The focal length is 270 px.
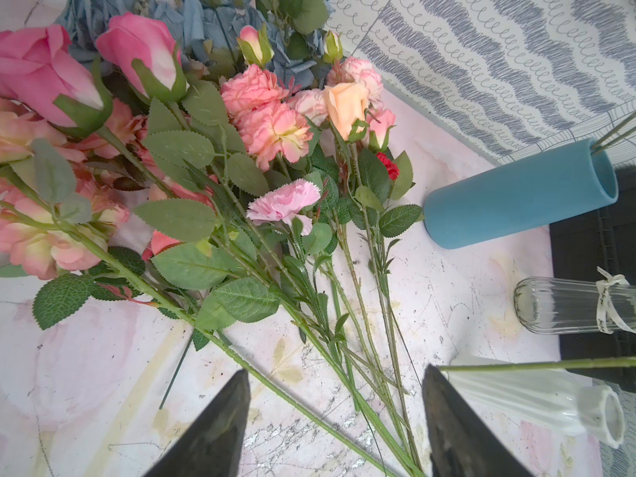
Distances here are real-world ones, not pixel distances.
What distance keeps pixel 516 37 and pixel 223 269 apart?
0.494m

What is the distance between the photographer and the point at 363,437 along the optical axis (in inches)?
12.88

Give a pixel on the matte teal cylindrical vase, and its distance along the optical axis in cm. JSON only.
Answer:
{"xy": [518, 202], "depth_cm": 30.7}

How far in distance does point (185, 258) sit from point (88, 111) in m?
0.114

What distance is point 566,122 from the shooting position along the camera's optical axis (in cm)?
46.6

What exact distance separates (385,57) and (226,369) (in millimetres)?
486

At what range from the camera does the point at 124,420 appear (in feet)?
0.786

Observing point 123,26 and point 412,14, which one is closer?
point 123,26

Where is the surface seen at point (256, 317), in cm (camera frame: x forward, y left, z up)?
(25.9, 5.7, -6.9)

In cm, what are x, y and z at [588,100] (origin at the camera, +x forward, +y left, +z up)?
(41.8, -46.4, 22.0)

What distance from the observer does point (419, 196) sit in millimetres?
441

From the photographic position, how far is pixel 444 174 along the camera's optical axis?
0.481 m

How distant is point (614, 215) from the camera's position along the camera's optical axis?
51.2 cm

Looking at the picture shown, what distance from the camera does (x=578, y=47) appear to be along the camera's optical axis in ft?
1.158

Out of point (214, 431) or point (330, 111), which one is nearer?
point (214, 431)

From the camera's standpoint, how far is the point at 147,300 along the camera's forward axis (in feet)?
0.852

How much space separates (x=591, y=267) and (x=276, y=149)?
2.277 ft

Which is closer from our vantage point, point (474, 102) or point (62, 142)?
point (62, 142)
